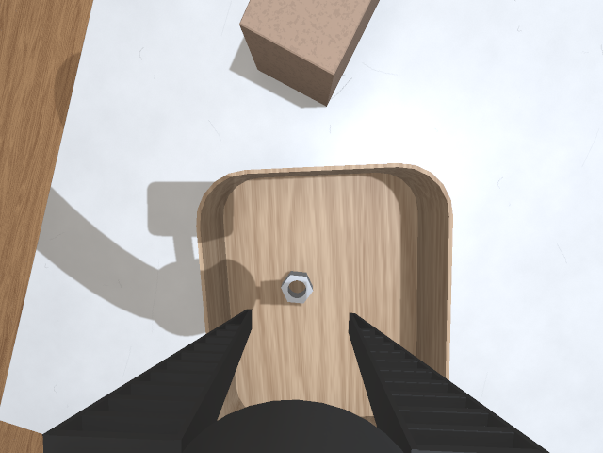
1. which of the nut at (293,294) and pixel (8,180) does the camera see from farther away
pixel (8,180)
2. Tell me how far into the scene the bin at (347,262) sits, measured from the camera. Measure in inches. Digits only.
10.4
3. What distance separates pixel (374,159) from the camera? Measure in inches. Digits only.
10.1
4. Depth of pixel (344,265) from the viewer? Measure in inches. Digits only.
10.4
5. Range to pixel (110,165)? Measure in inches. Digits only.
10.3
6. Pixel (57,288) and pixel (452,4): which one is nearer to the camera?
pixel (452,4)
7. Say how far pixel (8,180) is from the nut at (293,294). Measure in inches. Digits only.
52.3
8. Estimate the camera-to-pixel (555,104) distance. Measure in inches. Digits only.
9.7
